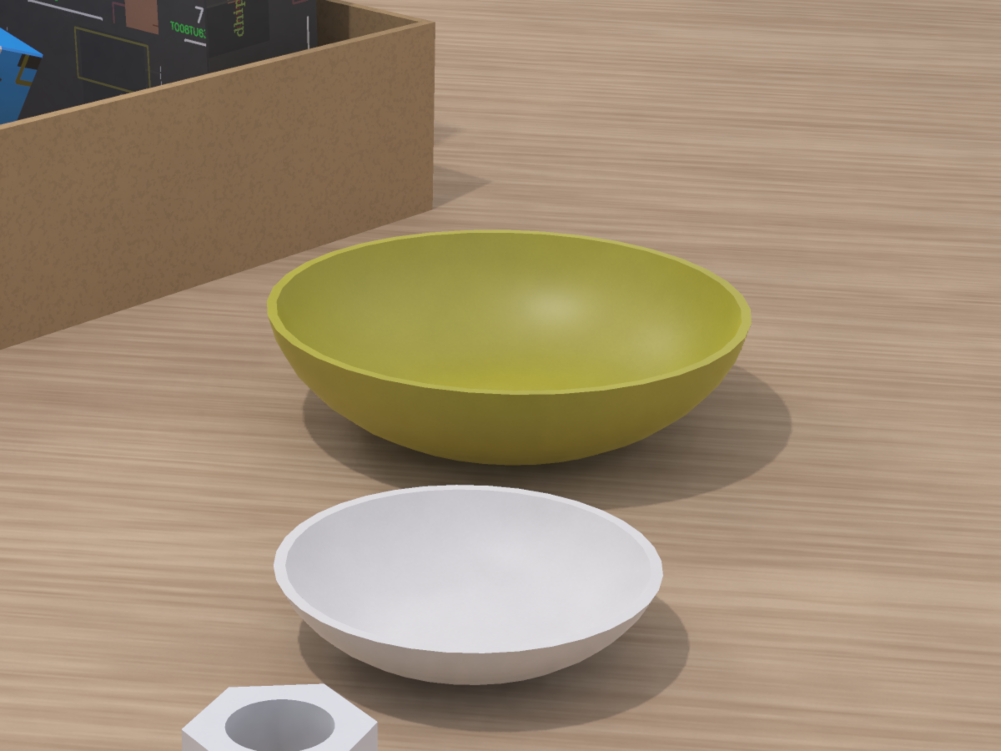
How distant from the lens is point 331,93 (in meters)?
0.958

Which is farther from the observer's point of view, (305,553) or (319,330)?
(319,330)

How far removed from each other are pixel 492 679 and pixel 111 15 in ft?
1.410

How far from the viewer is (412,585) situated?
2.285 ft

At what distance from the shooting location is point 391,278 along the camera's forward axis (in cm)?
85.7

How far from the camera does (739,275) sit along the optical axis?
0.954m

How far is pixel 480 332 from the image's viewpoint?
0.860 meters

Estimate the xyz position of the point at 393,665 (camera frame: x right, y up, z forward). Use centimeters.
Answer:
(-2.6, -7.1, 63.4)

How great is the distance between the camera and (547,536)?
70.5cm

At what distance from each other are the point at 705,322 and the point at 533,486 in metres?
0.094

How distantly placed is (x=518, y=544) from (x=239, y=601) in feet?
0.252

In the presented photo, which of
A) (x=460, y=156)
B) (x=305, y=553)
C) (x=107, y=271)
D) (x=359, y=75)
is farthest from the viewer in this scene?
(x=460, y=156)

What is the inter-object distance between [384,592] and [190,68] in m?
0.330

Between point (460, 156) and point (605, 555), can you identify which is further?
point (460, 156)

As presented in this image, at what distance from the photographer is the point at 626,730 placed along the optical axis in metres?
0.634

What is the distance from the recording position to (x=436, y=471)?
2.558 feet

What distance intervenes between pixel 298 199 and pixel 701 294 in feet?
0.625

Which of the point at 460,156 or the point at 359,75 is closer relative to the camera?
the point at 359,75

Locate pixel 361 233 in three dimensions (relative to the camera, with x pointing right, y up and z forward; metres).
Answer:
(-0.053, 0.054, 0.990)

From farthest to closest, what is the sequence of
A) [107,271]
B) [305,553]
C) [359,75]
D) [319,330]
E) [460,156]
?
1. [460,156]
2. [359,75]
3. [107,271]
4. [319,330]
5. [305,553]

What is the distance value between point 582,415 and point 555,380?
99mm

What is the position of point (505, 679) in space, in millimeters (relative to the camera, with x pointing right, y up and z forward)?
(1, -74, 637)

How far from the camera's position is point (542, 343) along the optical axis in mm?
857
